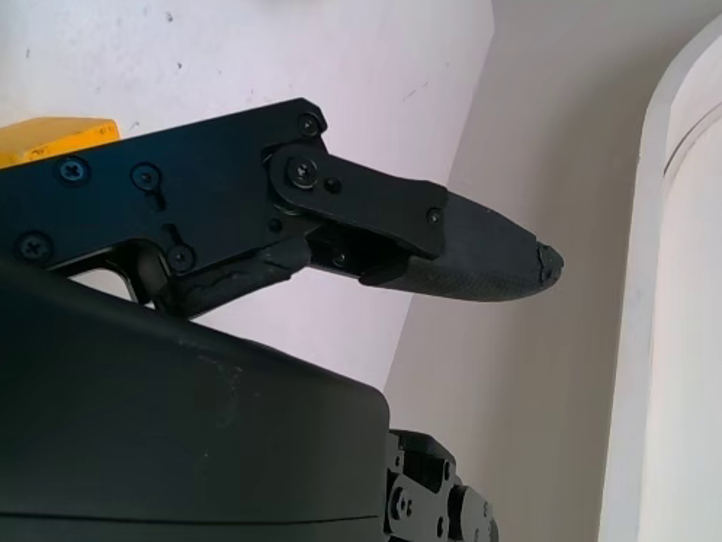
Point to the yellow block, then give the depth in centimeters. (29,143), 20.3 cm
The point at (55,53) closer than 50 cm to the lens? (yes/no) yes
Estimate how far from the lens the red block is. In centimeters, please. not visible
